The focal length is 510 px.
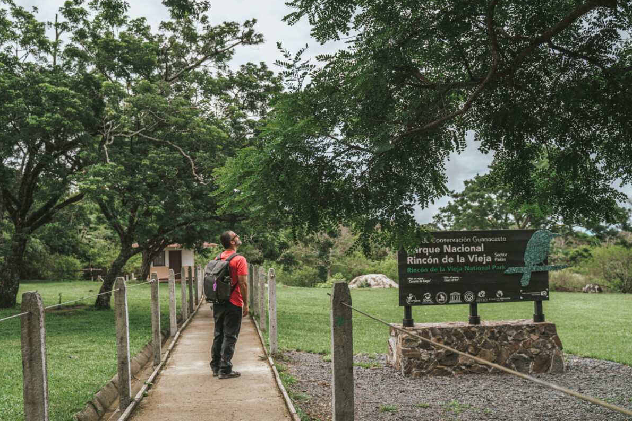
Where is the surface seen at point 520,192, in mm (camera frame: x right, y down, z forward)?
(2512, -217, 6416)

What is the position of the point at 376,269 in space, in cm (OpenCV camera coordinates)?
(482, 467, 4102)

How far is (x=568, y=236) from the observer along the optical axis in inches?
1503

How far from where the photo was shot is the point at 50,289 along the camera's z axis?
3110 centimetres

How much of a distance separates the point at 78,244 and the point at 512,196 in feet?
110

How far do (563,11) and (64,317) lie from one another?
16.1m

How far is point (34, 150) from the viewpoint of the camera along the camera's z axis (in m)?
15.6

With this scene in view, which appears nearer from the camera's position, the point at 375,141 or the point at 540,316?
the point at 375,141

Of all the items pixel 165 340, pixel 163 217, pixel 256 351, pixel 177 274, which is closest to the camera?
pixel 256 351

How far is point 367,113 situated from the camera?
190 inches

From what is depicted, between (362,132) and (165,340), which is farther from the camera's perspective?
(165,340)

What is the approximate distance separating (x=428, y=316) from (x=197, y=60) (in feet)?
42.7

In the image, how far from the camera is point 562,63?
5530 millimetres

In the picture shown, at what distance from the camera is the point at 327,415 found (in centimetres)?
595

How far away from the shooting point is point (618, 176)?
6109 mm

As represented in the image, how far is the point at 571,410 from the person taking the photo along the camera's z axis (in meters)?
6.64

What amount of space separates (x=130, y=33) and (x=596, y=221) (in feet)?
53.3

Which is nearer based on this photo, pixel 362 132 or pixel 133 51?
pixel 362 132

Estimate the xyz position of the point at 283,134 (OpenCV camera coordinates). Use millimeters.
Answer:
(-280, -645, 4395)

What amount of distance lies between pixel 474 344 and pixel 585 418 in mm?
2687

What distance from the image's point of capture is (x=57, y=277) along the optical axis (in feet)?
137

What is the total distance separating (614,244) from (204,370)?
36.2m

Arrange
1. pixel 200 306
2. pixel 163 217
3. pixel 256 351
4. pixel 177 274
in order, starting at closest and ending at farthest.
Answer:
pixel 256 351 < pixel 163 217 < pixel 200 306 < pixel 177 274
